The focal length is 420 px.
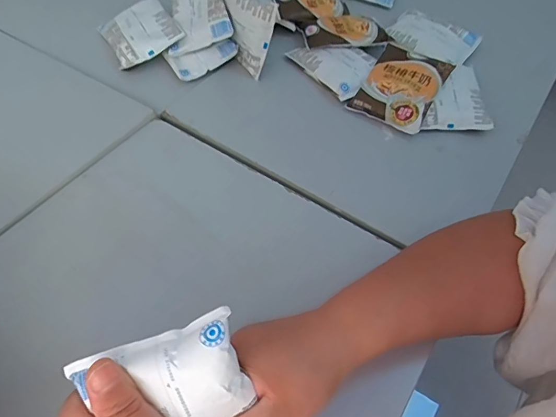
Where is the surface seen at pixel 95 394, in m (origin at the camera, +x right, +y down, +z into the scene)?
(-0.099, 0.101, 0.229)

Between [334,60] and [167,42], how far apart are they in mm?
229

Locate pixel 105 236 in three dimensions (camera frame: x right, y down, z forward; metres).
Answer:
(-0.167, 0.028, 0.416)

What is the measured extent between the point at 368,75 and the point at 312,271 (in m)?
0.282

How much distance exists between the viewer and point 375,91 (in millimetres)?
533

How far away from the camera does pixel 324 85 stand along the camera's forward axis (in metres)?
0.561

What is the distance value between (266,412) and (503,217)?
24.7 cm

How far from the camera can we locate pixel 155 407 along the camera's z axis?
244 mm

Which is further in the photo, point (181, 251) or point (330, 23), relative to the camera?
point (330, 23)

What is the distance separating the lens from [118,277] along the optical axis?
39.6cm

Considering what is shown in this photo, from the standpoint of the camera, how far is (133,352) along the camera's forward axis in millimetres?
251

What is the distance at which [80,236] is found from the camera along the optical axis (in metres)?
0.409

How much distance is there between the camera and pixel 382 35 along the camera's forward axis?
0.603 metres

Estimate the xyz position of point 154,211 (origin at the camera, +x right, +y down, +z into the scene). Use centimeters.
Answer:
(-12.8, 0.3, 44.2)

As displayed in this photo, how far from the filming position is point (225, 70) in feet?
1.946

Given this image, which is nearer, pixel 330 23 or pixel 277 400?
pixel 277 400

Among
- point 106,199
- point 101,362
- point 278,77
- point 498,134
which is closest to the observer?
point 101,362

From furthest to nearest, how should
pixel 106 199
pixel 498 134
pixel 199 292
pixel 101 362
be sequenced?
pixel 498 134
pixel 106 199
pixel 199 292
pixel 101 362

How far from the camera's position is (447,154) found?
502 mm

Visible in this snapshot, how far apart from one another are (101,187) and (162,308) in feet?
0.521

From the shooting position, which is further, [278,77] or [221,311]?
[278,77]

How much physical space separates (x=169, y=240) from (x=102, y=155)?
0.486 ft

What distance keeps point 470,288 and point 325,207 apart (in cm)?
17.8
